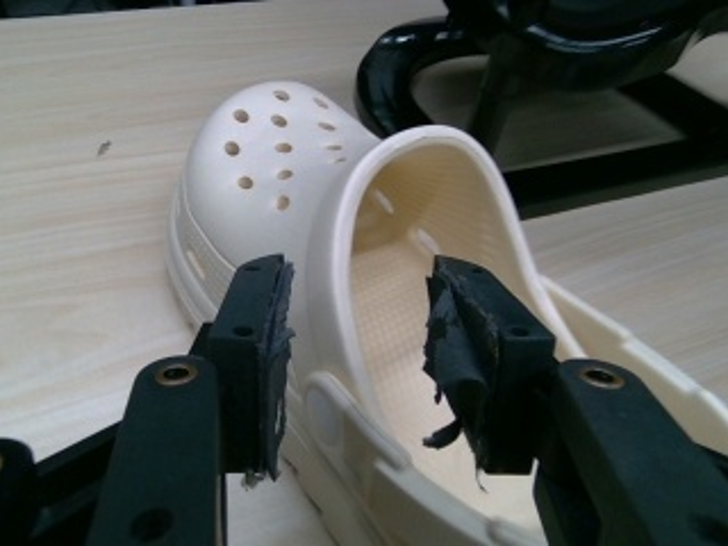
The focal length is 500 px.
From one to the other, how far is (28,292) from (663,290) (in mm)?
313

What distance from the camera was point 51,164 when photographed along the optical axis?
274mm

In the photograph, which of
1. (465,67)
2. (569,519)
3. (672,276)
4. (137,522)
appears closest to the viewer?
(137,522)

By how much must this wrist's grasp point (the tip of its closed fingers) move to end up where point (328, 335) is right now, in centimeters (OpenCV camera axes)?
(-0.7, 0.7, 0.1)

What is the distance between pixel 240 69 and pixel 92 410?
288 mm

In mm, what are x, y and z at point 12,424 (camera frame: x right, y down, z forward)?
(-132, 57, 173)

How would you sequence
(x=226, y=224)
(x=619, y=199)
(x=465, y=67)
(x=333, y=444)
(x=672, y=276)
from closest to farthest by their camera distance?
(x=333, y=444)
(x=226, y=224)
(x=672, y=276)
(x=619, y=199)
(x=465, y=67)

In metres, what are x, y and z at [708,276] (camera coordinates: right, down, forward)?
(0.183, 0.002, 0.280)

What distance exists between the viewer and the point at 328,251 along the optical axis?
0.391 feet

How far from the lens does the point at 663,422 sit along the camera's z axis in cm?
6.5

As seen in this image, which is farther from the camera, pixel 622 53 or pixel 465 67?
pixel 465 67

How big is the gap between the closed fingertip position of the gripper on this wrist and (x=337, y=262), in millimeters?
12

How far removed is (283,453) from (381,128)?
0.22 meters

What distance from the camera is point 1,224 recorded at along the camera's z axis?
9.36 inches

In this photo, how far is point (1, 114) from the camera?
0.30 meters

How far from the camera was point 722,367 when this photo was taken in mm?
239

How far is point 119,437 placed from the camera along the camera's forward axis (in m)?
0.06

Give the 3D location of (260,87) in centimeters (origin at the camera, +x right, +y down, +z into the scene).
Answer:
(-4.8, -8.6, 22.6)

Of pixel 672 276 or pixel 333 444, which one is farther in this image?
pixel 672 276

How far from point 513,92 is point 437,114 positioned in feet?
0.47

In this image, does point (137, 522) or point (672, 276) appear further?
point (672, 276)

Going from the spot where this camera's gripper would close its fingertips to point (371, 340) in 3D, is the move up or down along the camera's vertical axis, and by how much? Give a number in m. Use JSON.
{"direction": "down", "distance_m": 0.021}

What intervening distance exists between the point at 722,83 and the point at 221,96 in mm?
430

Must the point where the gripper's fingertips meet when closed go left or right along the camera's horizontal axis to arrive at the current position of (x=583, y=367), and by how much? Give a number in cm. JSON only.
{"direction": "right", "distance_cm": 3.3}

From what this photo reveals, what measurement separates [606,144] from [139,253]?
31.8 centimetres

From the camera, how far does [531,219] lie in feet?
0.96

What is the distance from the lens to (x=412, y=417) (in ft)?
0.64
